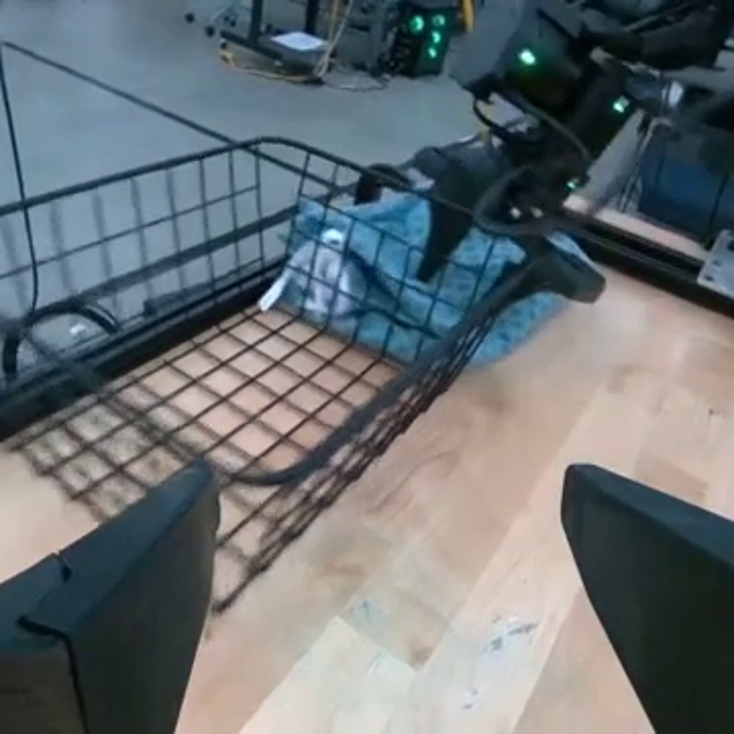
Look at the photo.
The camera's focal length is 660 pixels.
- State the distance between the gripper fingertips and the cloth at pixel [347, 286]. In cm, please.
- Approximately 42.0 centimetres.
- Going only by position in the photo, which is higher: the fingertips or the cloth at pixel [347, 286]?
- The cloth at pixel [347, 286].
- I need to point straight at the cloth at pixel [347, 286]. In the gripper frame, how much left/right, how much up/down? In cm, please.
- Right: 0.1 centimetres, down: 5.7 centimetres.
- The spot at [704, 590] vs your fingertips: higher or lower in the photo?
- Lower.
